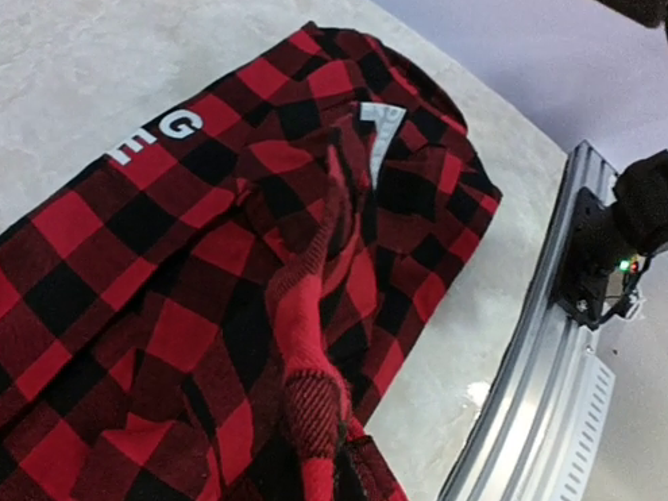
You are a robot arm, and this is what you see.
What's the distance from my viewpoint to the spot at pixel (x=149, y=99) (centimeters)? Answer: 36.0 cm
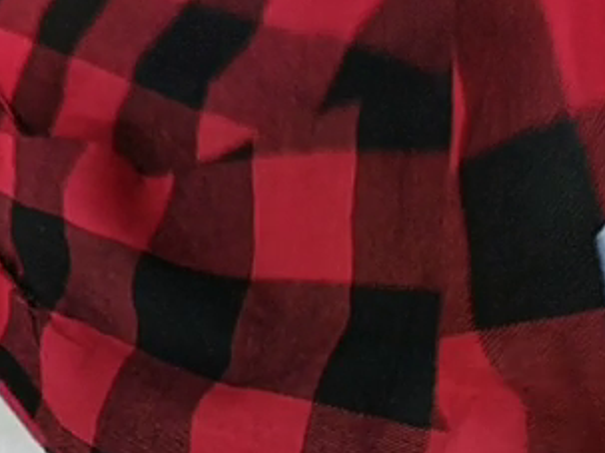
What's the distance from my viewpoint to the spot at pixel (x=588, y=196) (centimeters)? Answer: 14.9 cm
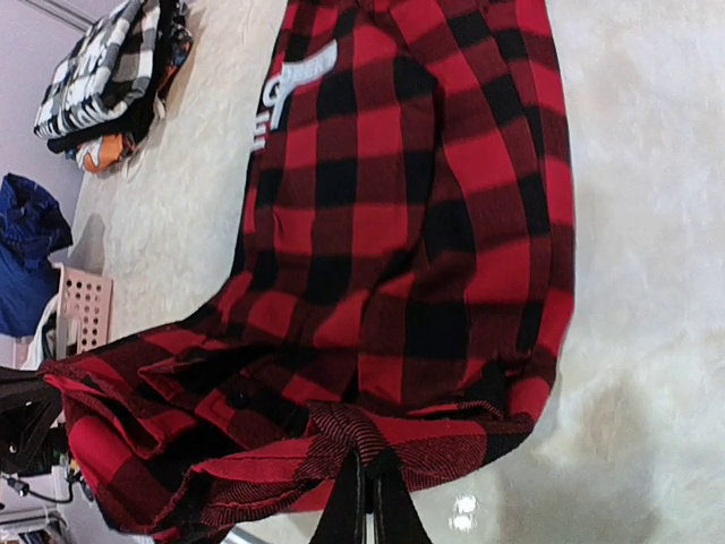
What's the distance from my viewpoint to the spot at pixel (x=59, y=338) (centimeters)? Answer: 36.7 cm
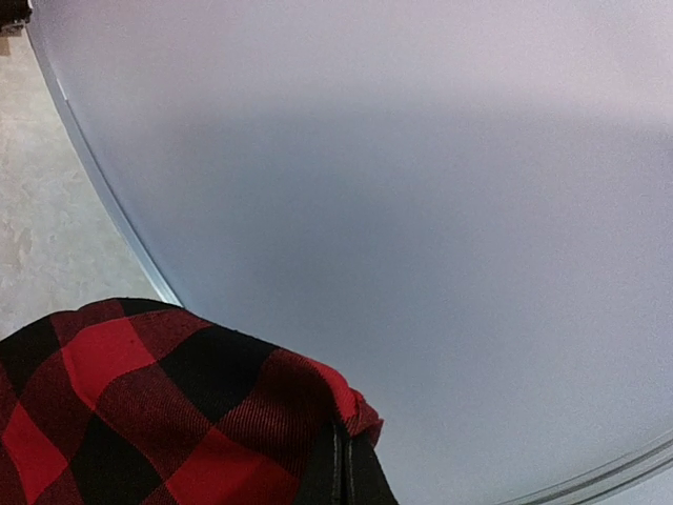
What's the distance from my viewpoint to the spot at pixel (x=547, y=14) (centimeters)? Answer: 19.9 cm
